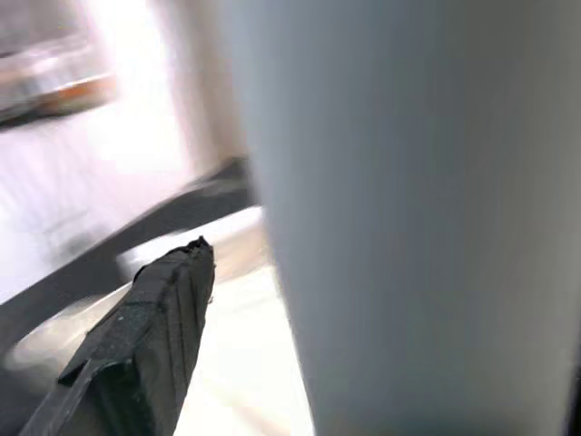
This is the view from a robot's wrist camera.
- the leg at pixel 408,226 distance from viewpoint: 48 millimeters.
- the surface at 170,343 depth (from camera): 70 millimeters.
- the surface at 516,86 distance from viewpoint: 42 millimeters.
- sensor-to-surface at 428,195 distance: 46 millimeters.
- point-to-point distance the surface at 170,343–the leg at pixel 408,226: 50 millimeters.
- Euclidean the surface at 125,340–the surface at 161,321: 7 millimeters.
